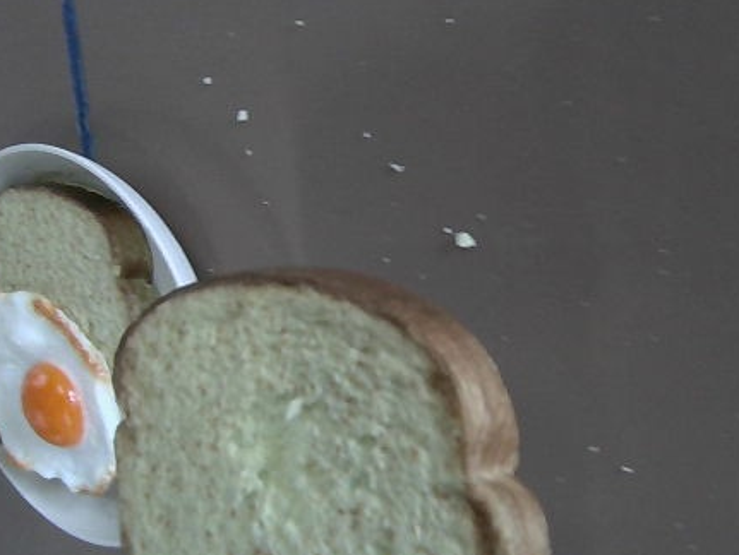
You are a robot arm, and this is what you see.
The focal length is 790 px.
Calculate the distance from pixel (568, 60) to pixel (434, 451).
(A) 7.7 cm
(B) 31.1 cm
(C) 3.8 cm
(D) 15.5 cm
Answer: D
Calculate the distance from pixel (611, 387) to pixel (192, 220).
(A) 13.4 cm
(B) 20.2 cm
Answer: B
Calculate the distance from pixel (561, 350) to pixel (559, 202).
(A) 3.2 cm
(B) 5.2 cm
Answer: B
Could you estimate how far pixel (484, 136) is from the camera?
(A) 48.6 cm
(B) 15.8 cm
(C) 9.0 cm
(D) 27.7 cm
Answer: D
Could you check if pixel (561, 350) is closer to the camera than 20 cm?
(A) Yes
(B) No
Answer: B
